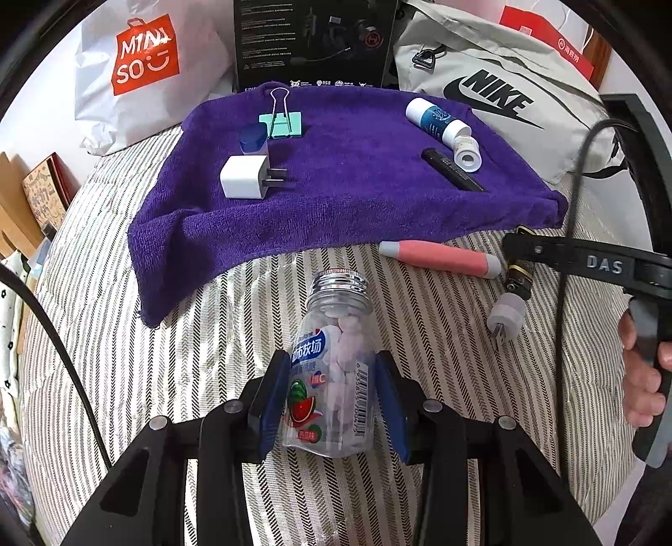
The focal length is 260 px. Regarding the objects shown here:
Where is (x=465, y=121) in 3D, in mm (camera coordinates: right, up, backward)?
(170, 216, -242)

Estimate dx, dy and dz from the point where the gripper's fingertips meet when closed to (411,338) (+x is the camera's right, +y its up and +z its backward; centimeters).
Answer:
(4.4, 0.9, -0.5)

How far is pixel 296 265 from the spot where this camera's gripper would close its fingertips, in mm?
59

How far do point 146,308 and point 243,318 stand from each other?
5.4 centimetres

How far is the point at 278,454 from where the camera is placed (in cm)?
10.2

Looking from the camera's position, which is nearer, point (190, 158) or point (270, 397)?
point (270, 397)

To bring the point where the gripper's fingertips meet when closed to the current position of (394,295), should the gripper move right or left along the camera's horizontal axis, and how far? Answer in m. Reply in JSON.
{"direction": "right", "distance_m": 0.036}

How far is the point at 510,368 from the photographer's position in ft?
0.420

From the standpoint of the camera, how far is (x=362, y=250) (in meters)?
0.161

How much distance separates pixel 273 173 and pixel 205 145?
89mm

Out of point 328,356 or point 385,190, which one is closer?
point 328,356

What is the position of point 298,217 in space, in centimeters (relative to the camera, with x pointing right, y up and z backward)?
(-1.8, 3.9, -13.1)

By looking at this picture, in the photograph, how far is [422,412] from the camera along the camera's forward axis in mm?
71

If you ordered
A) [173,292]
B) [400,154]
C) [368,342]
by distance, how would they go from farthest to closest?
[400,154], [173,292], [368,342]

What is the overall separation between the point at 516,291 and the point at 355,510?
17.1 centimetres

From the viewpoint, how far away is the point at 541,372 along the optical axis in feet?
0.410

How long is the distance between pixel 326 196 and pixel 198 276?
86mm

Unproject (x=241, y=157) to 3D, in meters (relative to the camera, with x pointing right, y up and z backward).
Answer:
(-0.064, 0.094, -0.156)

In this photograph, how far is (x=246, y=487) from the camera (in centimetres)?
9.2

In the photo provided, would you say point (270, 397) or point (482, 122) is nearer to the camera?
point (270, 397)

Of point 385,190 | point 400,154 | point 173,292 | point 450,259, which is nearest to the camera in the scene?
point 173,292

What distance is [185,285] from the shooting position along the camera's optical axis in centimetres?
13.3

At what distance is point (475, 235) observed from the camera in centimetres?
17.6

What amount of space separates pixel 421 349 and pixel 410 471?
6.6 centimetres

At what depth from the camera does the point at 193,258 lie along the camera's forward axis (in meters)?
0.127

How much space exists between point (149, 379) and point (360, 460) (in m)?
0.120

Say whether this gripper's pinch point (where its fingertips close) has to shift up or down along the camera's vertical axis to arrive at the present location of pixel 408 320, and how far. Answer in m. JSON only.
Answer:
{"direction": "up", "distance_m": 0.019}
